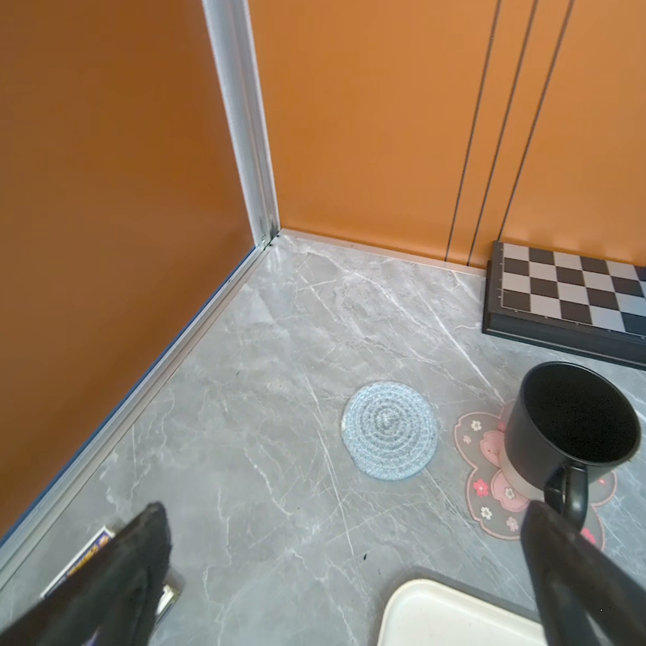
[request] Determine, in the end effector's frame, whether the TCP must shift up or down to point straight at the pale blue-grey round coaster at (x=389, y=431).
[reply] down
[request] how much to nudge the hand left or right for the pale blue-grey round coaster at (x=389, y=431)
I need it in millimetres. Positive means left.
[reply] -50
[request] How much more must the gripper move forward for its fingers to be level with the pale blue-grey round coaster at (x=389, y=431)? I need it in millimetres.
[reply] 235
